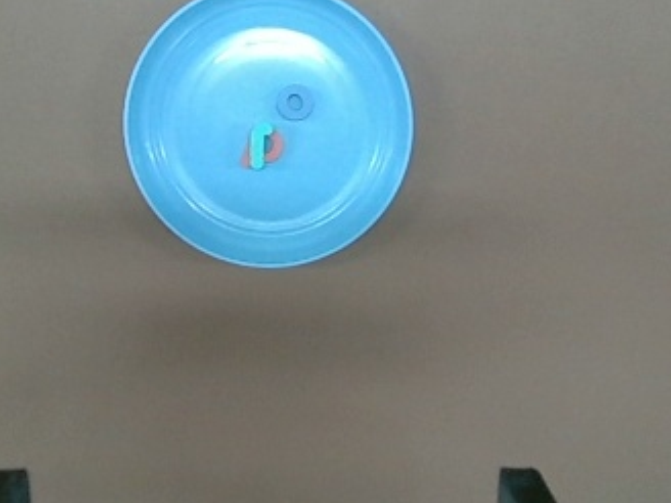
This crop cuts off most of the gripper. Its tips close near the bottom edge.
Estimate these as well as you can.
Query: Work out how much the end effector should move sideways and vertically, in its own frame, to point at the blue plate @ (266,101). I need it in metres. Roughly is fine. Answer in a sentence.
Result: To center the blue plate @ (266,101) on the tool axis, the gripper moves 0.03 meters left and 0.09 meters up.
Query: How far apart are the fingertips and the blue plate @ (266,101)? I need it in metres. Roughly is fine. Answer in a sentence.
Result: The gap from the gripper tips to the blue plate is around 0.42 meters.
